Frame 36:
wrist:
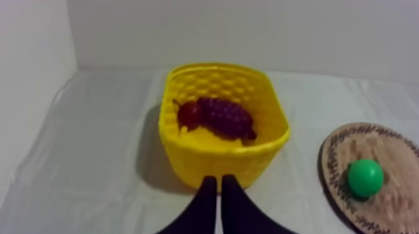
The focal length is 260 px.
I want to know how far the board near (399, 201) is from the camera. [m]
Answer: 0.381
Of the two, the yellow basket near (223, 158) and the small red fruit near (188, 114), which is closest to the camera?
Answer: yellow basket
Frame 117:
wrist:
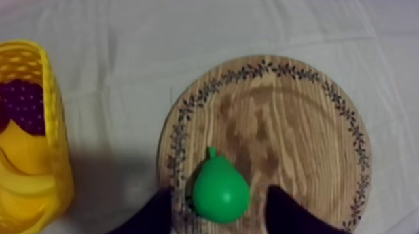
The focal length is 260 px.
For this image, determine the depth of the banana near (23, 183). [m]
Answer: 0.301
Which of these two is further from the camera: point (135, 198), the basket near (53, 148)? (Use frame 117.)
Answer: point (135, 198)
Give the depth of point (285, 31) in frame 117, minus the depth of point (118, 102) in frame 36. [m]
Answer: -0.128
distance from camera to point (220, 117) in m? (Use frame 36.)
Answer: 0.500
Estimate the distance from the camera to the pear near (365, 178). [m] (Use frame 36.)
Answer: 0.372
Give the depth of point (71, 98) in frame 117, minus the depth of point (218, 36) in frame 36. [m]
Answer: -0.316
